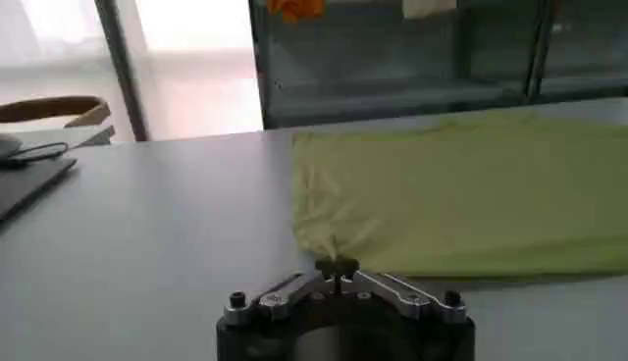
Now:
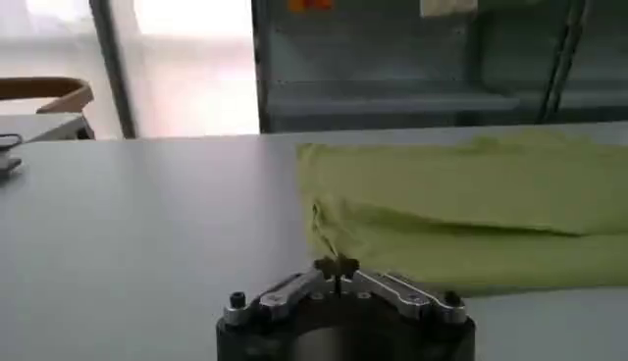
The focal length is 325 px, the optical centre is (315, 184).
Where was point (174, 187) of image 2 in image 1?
[199, 170]
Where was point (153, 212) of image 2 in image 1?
[187, 186]
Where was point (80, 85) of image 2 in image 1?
[97, 103]
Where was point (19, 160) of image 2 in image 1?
[75, 159]
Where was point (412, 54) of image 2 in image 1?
[402, 53]
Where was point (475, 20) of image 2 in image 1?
[459, 18]
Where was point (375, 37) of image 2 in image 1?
[366, 40]
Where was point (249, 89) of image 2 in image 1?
[252, 96]
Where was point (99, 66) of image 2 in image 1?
[113, 84]
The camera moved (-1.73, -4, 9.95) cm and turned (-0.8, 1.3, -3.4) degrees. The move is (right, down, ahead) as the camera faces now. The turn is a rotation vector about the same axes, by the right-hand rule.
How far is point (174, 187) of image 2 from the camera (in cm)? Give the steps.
In image 1: (199, 170)
Lens distortion: small
Corrected for the turn = (199, 170) rotated by (0.8, -1.3, 3.4) degrees = (192, 158)
Disparity in y = 158 − 187 = -29 px
Pixels from centre = 158 − 184 = -26 px
Depth = (focal length × move down − pixels from centre × move ahead) ÷ disparity = (325 × (-4) − (-26) × 9.95) ÷ (-29) = (-1300 − (-258.7)) ÷ (-29) = -1041.3 ÷ (-29) = 35.9 cm
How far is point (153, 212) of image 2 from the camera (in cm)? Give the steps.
In image 1: (187, 186)
Lens distortion: small
Corrected for the turn = (187, 186) rotated by (0.8, -1.3, 3.4) degrees = (179, 174)
Disparity in y = 174 − 212 = -38 px
Pixels from centre = 174 − 184 = -10 px
Depth = (focal length × move down − pixels from centre × move ahead) ÷ disparity = (325 × (-4) − (-10) × 9.95) ÷ (-38) = (-1300 − (-99.5)) ÷ (-38) = -1200.5 ÷ (-38) = 31.6 cm
